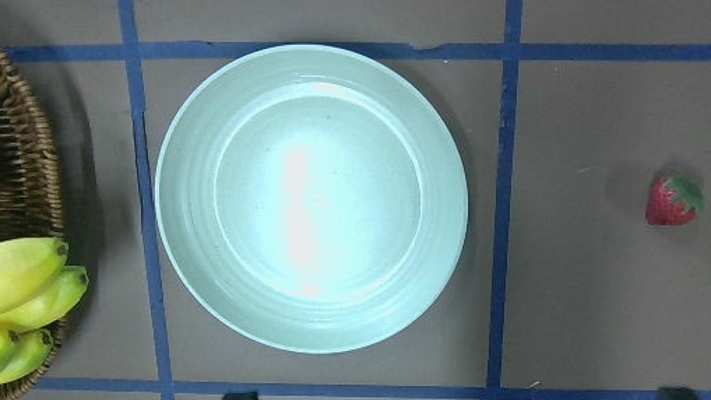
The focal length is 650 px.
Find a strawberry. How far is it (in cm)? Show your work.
Location: (675, 197)
Endpoints: (674, 175), (674, 224)
Size in the image = 224 - 175 = 49 px
Real size: about 3.1 cm
Distance from the camera = focal length * real size / size in the image = 650 * 3.1 / 49 = 41.1 cm
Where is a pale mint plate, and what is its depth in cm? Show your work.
Location: (312, 182)
Endpoints: (163, 149), (459, 248)
Size in the image = sqrt((459 - 163)^2 + (248 - 149)^2) = 312 px
Real size: about 19.5 cm
Distance from the camera = focal length * real size / size in the image = 650 * 19.5 / 312 = 40.6 cm
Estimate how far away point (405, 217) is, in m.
0.428
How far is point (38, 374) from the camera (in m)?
0.436
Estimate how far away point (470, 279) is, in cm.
44.6
